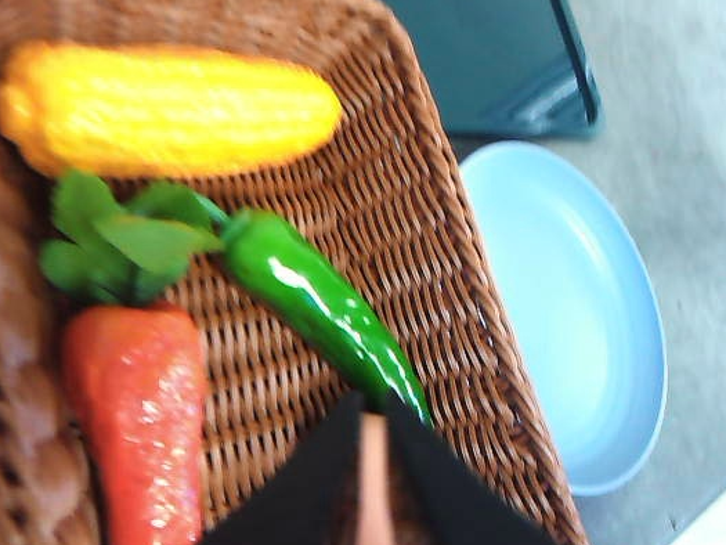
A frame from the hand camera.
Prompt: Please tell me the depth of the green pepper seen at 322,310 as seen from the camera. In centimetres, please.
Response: Maybe 24.4 centimetres.

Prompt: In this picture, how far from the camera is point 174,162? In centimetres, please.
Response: Roughly 22.2 centimetres from the viewpoint.

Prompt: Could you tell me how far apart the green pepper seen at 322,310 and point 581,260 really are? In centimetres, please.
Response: The distance is about 25.0 centimetres.

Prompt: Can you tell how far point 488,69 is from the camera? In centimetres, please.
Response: About 42.0 centimetres from the camera.

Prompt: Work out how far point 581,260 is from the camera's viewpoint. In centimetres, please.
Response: 42.9 centimetres or so.

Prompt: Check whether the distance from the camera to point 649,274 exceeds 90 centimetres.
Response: No.

